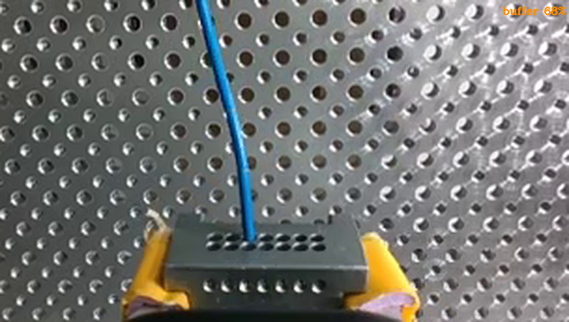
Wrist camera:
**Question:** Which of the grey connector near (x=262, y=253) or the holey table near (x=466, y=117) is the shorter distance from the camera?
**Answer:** The grey connector sits closer.

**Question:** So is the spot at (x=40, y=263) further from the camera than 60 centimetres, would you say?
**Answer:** no

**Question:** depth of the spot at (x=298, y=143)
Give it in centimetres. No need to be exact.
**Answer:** I'd estimate 33 centimetres.

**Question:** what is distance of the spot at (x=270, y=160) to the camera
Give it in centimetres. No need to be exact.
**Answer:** About 33 centimetres from the camera.

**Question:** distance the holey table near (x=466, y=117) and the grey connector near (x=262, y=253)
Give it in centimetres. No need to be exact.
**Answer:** I'd say 22 centimetres.

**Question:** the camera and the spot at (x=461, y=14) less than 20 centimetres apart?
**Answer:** no

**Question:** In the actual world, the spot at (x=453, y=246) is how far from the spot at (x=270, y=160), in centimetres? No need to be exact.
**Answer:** Just about 12 centimetres.

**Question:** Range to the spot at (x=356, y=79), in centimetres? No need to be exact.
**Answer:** Maybe 31 centimetres.

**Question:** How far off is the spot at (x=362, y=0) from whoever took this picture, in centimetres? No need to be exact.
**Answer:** It's 30 centimetres away.

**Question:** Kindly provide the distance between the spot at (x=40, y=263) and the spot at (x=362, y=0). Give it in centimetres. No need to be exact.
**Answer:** About 25 centimetres.

